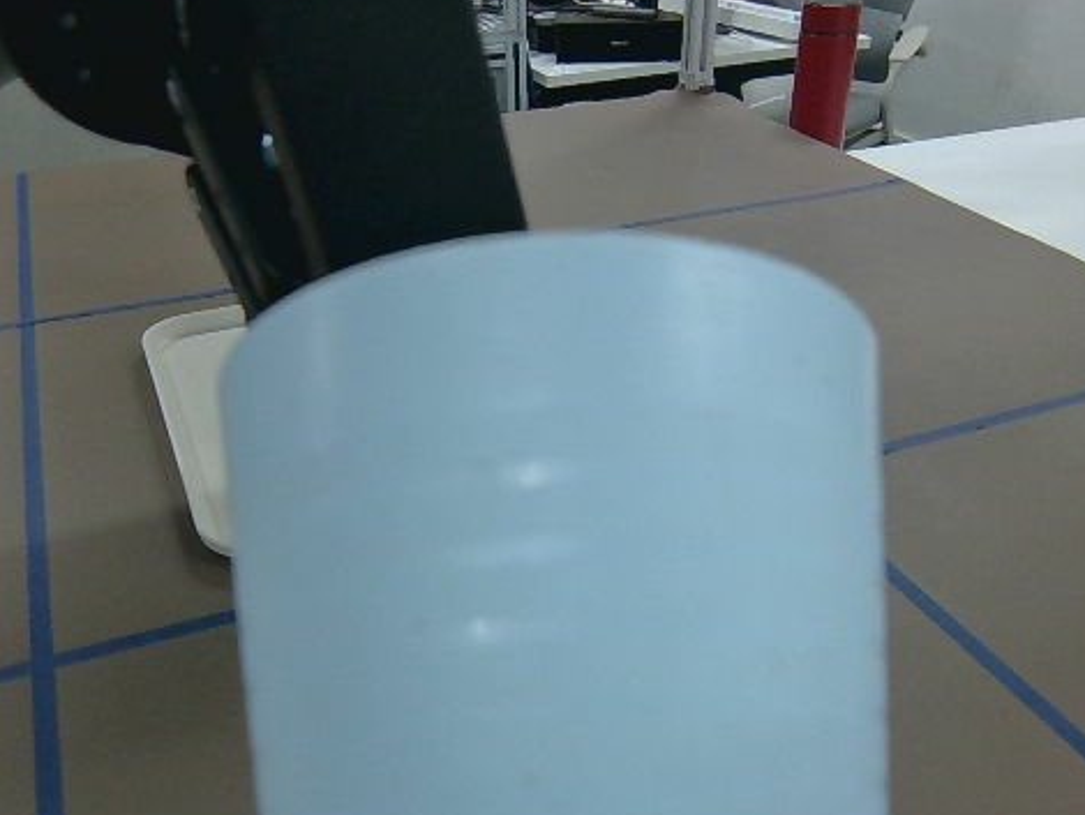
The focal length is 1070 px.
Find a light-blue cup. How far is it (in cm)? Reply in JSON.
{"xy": [555, 476], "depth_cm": 10.3}
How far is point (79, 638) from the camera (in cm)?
50.6
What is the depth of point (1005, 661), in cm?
48.7
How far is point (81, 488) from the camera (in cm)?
61.3
